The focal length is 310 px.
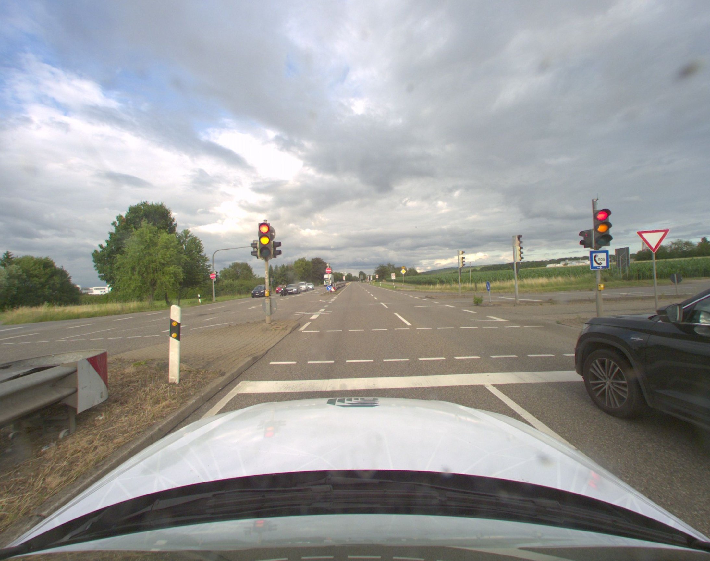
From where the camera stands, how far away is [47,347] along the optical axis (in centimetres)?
929

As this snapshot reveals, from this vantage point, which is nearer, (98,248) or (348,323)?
(348,323)

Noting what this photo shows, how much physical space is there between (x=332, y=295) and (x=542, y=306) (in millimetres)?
19572

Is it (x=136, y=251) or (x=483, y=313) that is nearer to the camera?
(x=483, y=313)

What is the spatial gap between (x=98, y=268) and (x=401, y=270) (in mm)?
36188

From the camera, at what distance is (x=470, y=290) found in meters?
33.0

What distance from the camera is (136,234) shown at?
98.4 ft

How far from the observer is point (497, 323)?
1072cm

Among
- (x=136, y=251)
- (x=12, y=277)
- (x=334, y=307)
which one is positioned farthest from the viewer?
(x=12, y=277)

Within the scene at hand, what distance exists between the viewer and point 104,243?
34.7 meters

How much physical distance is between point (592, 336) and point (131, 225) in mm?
41978

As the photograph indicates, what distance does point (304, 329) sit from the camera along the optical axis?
10.0 meters

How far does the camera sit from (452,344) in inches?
286

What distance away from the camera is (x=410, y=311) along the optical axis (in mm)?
15189

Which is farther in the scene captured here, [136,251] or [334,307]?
[136,251]

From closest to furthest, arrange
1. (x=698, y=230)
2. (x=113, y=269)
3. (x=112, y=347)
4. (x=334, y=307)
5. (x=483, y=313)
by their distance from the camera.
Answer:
(x=112, y=347), (x=698, y=230), (x=483, y=313), (x=334, y=307), (x=113, y=269)

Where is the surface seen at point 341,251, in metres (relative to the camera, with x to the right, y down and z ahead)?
(-1.58, -3.16, 35.08)

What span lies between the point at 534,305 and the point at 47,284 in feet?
348

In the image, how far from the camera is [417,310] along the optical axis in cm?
1563

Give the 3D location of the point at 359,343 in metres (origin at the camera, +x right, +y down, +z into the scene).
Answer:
(0.09, 1.52, 7.68)

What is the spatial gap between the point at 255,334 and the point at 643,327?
823cm

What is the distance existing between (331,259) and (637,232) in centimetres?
2724

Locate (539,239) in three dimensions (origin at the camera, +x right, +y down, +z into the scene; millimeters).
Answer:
(10238, -2218, 17689)
